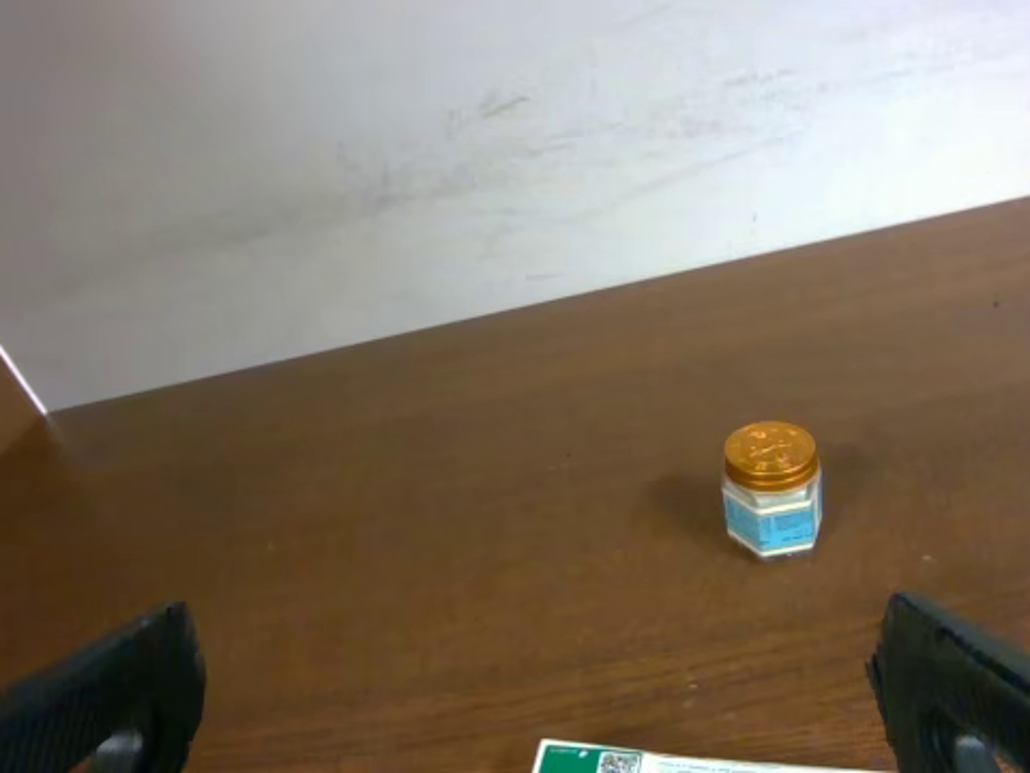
gripper aperture needed for the small jar located at x=773, y=501? Report lengths in millimetres. A rough figure will do.
41
From the camera, how far is the small jar located at x=773, y=501? Report lengths in millimetres. A rough figure will do.
299
The small jar located at x=773, y=501 — real length? Report lengths in millimetres. A rough figure will do.
61
